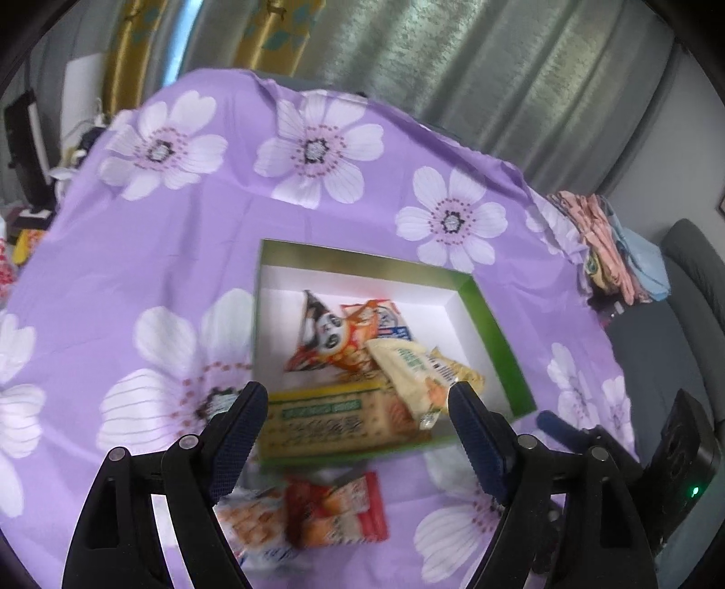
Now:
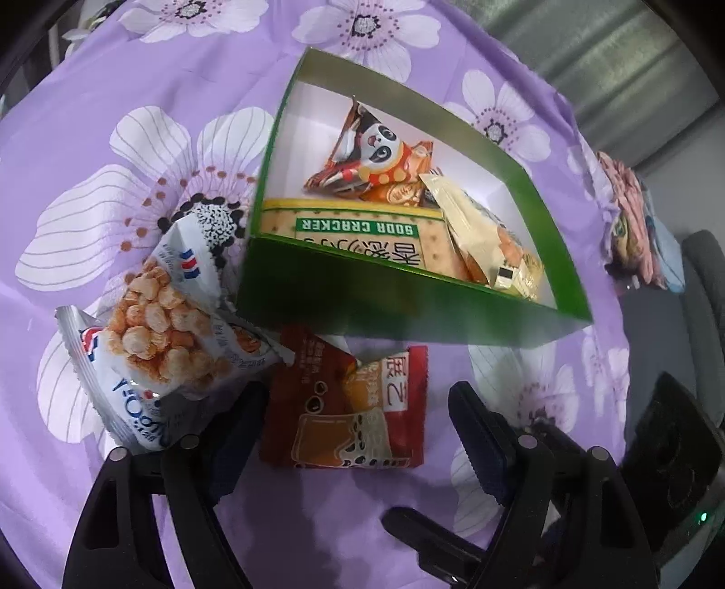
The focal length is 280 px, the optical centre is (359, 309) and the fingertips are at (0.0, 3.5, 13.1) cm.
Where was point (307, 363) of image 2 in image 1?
[300, 496]
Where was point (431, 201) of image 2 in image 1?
[376, 363]
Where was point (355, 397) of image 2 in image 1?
[333, 507]
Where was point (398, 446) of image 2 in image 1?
[366, 531]
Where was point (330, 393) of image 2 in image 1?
[316, 508]
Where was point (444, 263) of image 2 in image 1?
[380, 422]
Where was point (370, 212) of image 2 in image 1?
[328, 396]
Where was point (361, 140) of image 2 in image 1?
[317, 327]
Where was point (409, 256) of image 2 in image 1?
[355, 424]
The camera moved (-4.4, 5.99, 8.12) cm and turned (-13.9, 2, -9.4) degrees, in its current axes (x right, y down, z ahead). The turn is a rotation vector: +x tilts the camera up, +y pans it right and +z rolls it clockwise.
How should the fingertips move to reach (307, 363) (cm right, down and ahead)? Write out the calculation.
Same point in image 1: (300, 496)
Lens distortion: too large to triangulate
Estimated depth ~ 11.1 cm
Right of the camera = (x - centre x) * depth / focal length = (307 - 359) * 11.1 / 280 = -2.1 cm
Down from the camera = (y - centre y) * depth / focal length = (363 - 309) * 11.1 / 280 = 2.1 cm
Offset = (right, down, depth) - fingertips = (-2.1, 2.1, 11.1) - (0.0, 3.5, 13.1) = (-2.1, -1.4, -2.0) cm
If I closed now, would that point be between the fingertips? maybe
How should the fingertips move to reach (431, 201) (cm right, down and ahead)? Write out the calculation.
Same point in image 1: (376, 363)
Lens distortion: too large to triangulate
Estimated depth ~ 17.7 cm
Right of the camera ~ 4.9 cm
Down from the camera ~ -7.4 cm
Offset = (right, down, depth) - fingertips = (4.9, -7.4, 17.7) - (0.0, 3.5, 13.1) = (4.9, -10.9, 4.6) cm
If I closed now, would that point be between the fingertips? no
